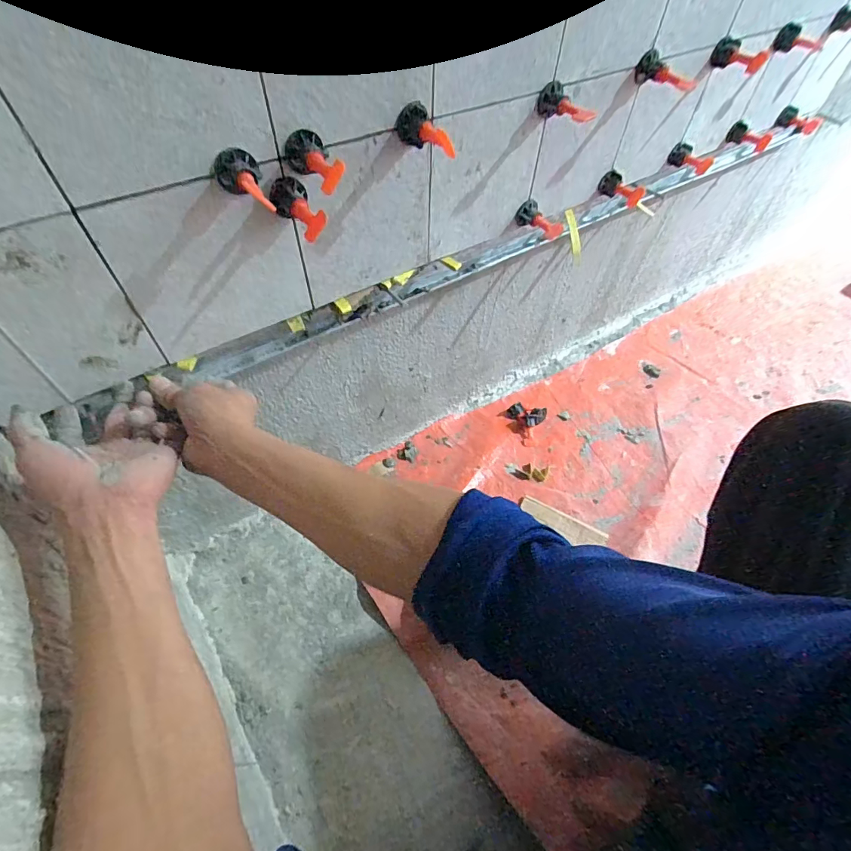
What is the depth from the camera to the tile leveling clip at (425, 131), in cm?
39.7
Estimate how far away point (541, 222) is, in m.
0.557
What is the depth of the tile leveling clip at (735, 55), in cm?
59.4
